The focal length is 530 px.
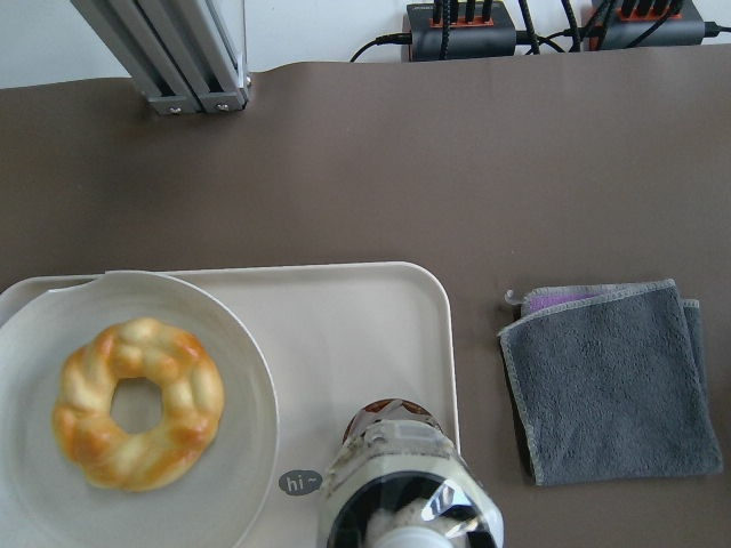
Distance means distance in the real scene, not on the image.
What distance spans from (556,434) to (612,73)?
0.265 m

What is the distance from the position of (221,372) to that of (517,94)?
0.289m

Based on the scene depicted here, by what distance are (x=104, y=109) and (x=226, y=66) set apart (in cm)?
11.3

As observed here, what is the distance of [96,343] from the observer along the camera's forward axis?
33.0cm

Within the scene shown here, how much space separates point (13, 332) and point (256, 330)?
15.2 cm

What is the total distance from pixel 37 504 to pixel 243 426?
0.457ft

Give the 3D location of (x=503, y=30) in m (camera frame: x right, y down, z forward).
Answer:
(0.122, -0.218, 0.475)

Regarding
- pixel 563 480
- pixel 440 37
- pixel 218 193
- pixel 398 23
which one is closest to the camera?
pixel 563 480

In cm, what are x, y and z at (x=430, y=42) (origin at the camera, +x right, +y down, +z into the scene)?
(5.6, -20.3, 46.7)

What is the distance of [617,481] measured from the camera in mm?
349

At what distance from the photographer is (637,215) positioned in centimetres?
37.6

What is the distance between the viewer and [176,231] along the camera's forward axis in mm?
371

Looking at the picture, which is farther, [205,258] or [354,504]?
[205,258]

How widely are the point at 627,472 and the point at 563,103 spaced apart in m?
0.259

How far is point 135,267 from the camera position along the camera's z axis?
1.201 feet

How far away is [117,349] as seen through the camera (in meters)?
0.327

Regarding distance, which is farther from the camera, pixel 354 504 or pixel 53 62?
pixel 53 62

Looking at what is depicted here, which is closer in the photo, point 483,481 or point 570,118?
point 483,481

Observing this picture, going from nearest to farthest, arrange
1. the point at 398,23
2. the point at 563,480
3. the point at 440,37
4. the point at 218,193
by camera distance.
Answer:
the point at 563,480 < the point at 218,193 < the point at 440,37 < the point at 398,23

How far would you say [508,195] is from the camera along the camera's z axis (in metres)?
0.378

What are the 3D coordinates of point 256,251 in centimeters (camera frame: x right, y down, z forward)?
(-7.7, -1.4, 36.9)

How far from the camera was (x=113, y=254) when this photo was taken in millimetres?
367

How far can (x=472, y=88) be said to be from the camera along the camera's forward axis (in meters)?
0.390
